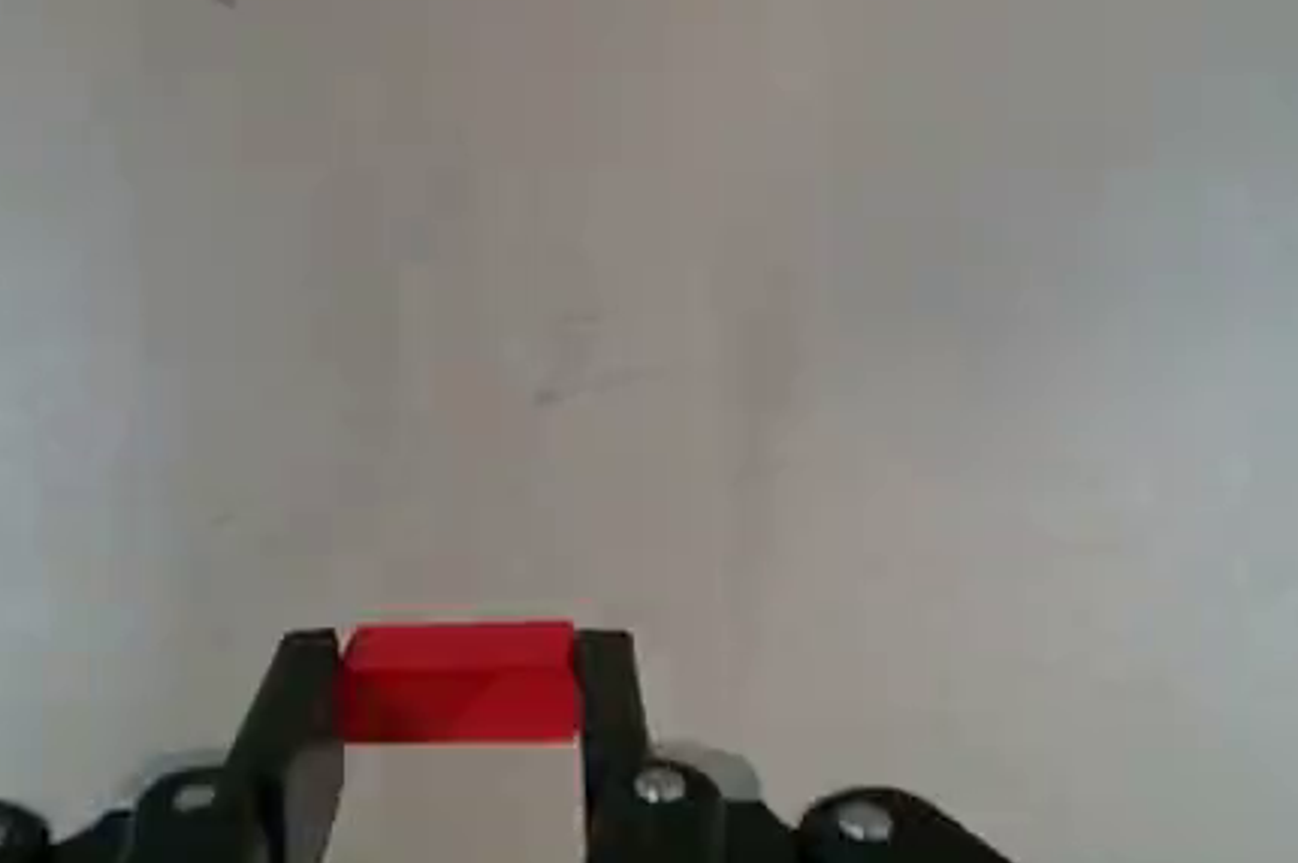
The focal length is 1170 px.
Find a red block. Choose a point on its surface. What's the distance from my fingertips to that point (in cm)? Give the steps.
Where the fingertips would meet: pixel (465, 680), depth ≈ 15.6 cm
Red block: pixel (421, 680), depth ≈ 15.0 cm
Forward = object depth - fingertip depth = 15.0 - 15.6 = -0.6 cm
Right of the fingertips ≈ -0.5 cm
Down from the fingertips ≈ -0.2 cm
Distance = √(forward² + right² + down²) = √((-0.6)² + (-0.5)² + (-0.2)²) = 0.8 cm
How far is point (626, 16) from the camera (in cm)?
22.1
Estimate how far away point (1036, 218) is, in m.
0.219
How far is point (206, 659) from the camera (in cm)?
25.3
